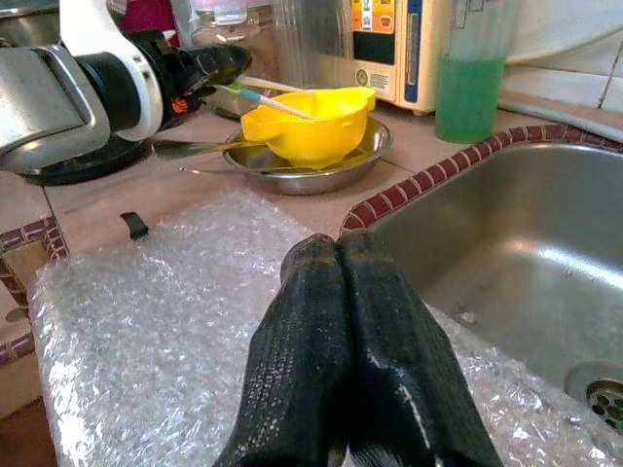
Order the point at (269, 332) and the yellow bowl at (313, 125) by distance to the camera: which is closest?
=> The point at (269, 332).
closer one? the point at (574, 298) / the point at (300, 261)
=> The point at (300, 261).
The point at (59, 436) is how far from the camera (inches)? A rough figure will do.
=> ~7 inches.
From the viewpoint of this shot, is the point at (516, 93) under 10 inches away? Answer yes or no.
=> No.
